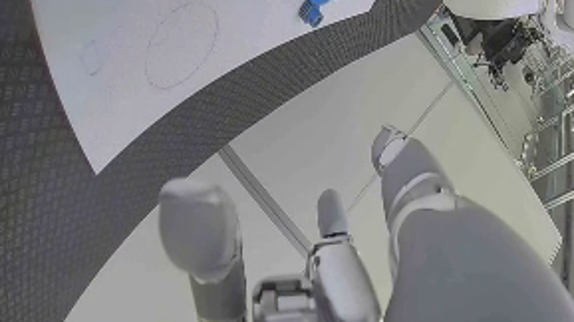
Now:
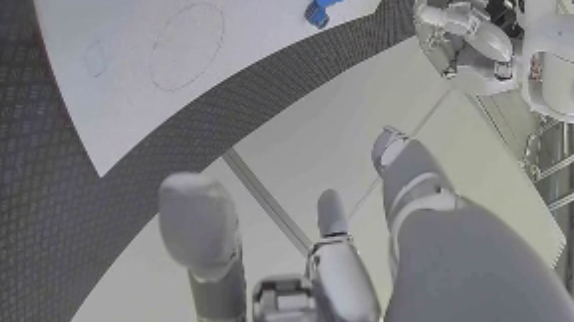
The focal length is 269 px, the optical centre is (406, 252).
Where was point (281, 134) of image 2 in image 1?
[277, 131]
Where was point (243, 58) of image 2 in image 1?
[237, 56]
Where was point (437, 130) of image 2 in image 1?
[435, 126]
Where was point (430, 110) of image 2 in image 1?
[426, 108]
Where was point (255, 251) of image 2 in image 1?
[254, 250]
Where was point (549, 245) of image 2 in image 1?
[546, 244]
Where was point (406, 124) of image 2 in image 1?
[403, 120]
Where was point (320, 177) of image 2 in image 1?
[318, 175]
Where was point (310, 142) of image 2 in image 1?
[307, 139]
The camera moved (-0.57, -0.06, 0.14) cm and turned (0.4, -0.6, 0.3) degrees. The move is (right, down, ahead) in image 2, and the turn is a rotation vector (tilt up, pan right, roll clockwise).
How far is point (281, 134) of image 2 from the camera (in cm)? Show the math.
In image 1: (277, 131)
Lens distortion: too large to triangulate
Depth ≈ 85.8 cm
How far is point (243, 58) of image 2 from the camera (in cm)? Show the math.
In image 1: (237, 56)
Lens distortion: too large to triangulate
Depth ≈ 21.6 cm
